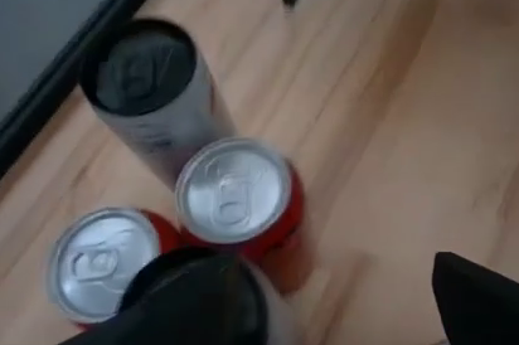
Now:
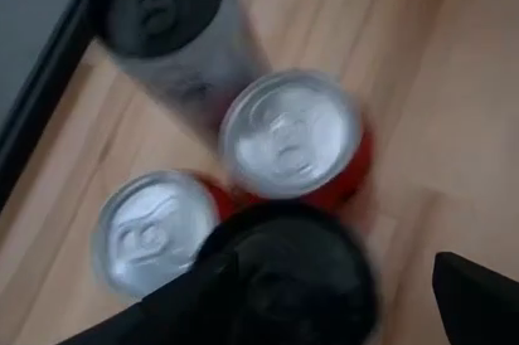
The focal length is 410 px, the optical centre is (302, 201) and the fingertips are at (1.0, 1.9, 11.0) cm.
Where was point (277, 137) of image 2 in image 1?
[223, 192]
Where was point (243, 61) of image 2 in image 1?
[209, 123]
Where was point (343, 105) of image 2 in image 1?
[281, 174]
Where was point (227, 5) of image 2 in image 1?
[196, 83]
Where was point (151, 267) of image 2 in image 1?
[98, 288]
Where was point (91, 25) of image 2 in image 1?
[81, 78]
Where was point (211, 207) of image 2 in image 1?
[156, 243]
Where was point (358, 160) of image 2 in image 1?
[285, 220]
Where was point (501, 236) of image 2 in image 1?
[418, 300]
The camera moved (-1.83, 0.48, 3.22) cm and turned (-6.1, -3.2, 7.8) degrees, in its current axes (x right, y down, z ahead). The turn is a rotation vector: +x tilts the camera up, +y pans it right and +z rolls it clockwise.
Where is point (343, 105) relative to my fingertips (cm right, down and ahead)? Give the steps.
In image 1: (281, 174)
Lens distortion: small
Without the rotation = (281, 174) rotated by (6.1, 3.2, -7.8) degrees = (297, 131)
Disparity in x = 297 - 343 = -46 px
Pixels from centre = 297 - 302 = -5 px
Depth = (focal length × move right - pixels from centre × move ahead) / disparity = (410 × (-1.83) - (-5) × 3.22) / (-46) = (-750.3 - (-16.1)) / (-46) = -734.2 / (-46) = 16.0 cm
Right of the camera = (x - centre x) × depth / focal length = (343 - 302) × 16.0 / 410 = 1.6 cm
Down from the camera = (y - centre y) × depth / focal length = (105 - 201) × 16.0 / 410 = -3.7 cm
Offset = (right, down, depth) - fingertips = (1.6, -3.7, 16.0) - (1.0, 1.9, 11.0) = (0.6, -5.6, 5.0) cm
Would closing now pinch that exact spot? no
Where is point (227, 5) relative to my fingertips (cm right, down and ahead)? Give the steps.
In image 1: (196, 83)
Lens distortion: small
Without the rotation = (196, 83) rotated by (6.1, 3.2, -7.8) degrees = (199, 51)
Disparity in y = 51 - 5 = 46 px
Pixels from centre = 51 - 201 = -150 px
Depth = (focal length × move down - pixels from centre × move ahead) / disparity = (410 × 0.48 - (-150) × 3.22) / 46 = (196.8 - (-483)) / 46 = 679.8 / 46 = 14.8 cm
Right of the camera = (x - centre x) × depth / focal length = (227 - 302) × 14.8 / 410 = -2.7 cm
Down from the camera = (y - centre y) × depth / focal length = (5 - 201) × 14.8 / 410 = -7.1 cm
Offset = (right, down, depth) - fingertips = (-2.7, -7.1, 14.8) - (1.0, 1.9, 11.0) = (-3.7, -9.0, 3.8) cm
Would closing now pinch that exact spot? no
